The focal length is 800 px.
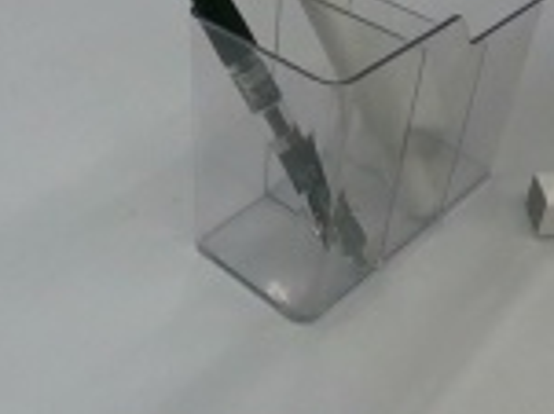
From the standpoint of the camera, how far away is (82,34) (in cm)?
42.3

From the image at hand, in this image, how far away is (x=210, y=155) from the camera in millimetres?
271

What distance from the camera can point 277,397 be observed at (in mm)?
262

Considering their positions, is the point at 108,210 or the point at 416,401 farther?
the point at 108,210

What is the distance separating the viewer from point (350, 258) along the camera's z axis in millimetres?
280

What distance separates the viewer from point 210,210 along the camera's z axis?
0.29 m

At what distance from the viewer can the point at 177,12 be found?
44.6 centimetres

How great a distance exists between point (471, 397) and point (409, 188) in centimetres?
7.4

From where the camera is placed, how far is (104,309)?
285 millimetres

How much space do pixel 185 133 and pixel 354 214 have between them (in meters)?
0.13

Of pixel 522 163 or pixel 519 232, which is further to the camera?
pixel 522 163

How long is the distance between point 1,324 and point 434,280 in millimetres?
159

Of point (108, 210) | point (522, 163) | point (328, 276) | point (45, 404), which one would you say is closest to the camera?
point (45, 404)

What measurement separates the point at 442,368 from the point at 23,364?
0.465 ft

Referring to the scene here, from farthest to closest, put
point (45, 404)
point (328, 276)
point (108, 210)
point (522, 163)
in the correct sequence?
point (522, 163) → point (108, 210) → point (328, 276) → point (45, 404)

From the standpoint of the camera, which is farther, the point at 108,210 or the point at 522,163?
the point at 522,163

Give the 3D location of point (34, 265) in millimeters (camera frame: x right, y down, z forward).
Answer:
(-92, 22, 299)

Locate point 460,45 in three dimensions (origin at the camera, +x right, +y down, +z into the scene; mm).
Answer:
(58, -52, 256)

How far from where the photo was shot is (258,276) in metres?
0.29

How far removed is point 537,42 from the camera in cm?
43.9

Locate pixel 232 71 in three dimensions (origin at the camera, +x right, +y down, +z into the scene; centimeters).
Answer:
(-1.3, -4.1, 23.9)

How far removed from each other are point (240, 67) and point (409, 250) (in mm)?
116

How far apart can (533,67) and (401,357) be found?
209 millimetres
